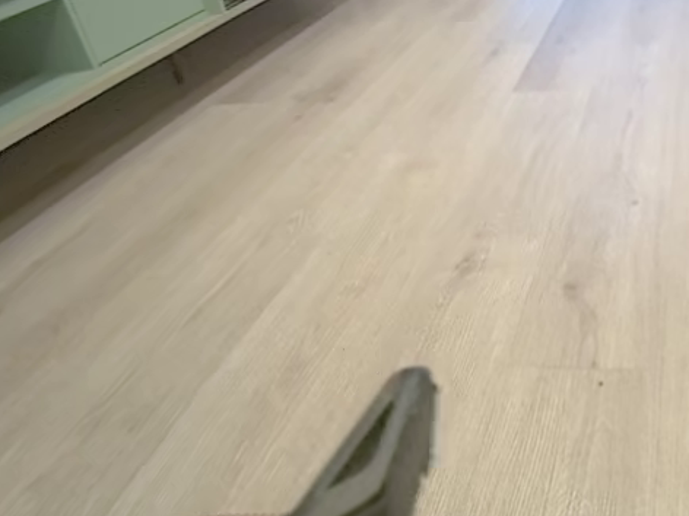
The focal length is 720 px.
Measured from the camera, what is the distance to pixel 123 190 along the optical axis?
5.405ft

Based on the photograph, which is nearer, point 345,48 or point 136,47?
point 136,47

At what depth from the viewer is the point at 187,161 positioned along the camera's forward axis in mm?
1721

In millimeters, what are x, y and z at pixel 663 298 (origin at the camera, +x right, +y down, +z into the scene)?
(411, 55, 890)

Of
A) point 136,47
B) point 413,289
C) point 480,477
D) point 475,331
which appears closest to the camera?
point 480,477

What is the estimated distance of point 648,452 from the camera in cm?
69.0

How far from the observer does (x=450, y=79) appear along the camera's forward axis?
182.9 cm

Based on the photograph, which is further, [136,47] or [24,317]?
[136,47]

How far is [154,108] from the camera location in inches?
82.85

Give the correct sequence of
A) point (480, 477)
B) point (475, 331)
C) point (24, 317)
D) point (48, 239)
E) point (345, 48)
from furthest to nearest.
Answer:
1. point (345, 48)
2. point (48, 239)
3. point (24, 317)
4. point (475, 331)
5. point (480, 477)

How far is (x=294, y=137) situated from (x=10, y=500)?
96.6 cm

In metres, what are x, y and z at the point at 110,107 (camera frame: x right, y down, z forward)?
(-0.587, -0.395, 2.185)

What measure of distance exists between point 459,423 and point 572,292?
10.66 inches

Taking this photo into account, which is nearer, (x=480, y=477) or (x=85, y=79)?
(x=480, y=477)

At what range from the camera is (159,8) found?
1.851 metres

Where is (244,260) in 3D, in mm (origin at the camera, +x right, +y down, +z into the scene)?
(-149, 6, 1262)

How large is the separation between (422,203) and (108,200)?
662 mm

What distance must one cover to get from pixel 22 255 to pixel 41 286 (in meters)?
0.152

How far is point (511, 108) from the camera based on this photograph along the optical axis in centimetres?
157.4

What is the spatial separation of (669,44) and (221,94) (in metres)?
1.171

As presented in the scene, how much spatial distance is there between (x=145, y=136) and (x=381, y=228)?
2.874 feet

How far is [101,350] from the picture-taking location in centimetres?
114.4

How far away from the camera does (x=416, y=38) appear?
2.192 metres
